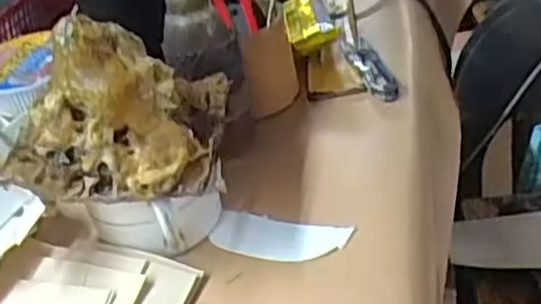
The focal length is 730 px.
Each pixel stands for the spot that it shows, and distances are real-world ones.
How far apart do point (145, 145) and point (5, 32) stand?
37.9 centimetres

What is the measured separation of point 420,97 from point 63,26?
28.7 cm

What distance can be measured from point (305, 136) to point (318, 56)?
0.108 metres

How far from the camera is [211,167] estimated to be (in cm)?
42.1

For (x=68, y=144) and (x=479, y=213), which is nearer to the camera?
(x=68, y=144)

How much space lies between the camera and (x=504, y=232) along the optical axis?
0.634 m

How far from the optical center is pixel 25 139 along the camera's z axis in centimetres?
45.9

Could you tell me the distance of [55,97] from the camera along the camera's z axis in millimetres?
420

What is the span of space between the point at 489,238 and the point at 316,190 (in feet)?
0.683

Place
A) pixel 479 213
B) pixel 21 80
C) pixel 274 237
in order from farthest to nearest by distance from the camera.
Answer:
pixel 479 213, pixel 21 80, pixel 274 237

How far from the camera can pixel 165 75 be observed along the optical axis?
0.433 meters

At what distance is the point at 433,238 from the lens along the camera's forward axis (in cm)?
47.7

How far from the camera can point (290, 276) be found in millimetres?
436

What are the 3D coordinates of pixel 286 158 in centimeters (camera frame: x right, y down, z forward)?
(1.1, 0.5, 53.0)

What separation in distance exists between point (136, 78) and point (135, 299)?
5.03 inches

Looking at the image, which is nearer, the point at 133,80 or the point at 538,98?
the point at 133,80

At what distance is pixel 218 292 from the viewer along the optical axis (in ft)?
1.434

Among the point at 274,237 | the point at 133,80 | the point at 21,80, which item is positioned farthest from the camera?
the point at 21,80

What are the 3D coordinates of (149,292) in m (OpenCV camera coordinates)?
(-0.071, 0.082, 0.432)

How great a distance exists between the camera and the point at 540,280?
0.596 metres

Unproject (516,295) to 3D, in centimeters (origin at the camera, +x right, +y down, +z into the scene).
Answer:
(19.9, 11.6, 59.0)

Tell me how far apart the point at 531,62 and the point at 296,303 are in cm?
41.8

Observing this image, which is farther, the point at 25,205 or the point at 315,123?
the point at 315,123
